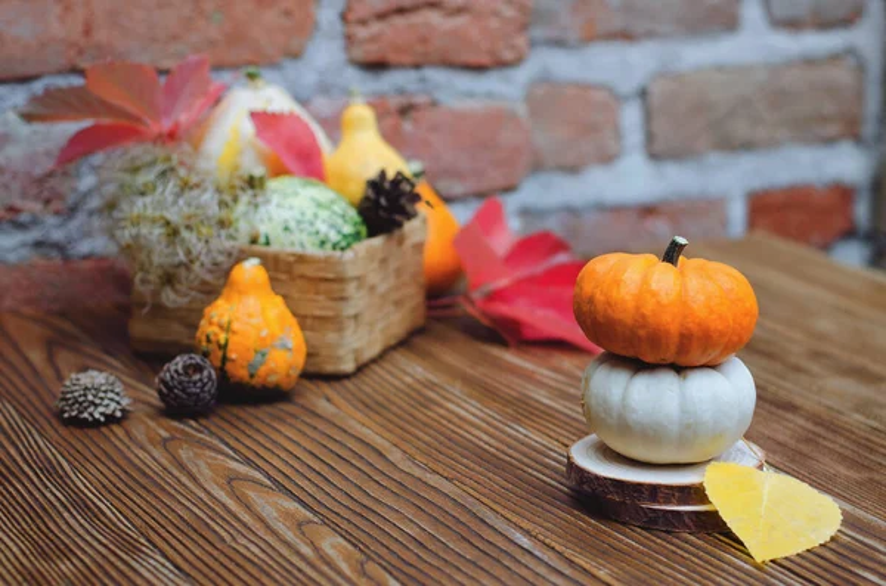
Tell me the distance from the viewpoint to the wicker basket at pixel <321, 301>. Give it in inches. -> 39.6 inches.
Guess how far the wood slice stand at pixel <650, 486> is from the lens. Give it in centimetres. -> The depth is 80.8 centimetres.
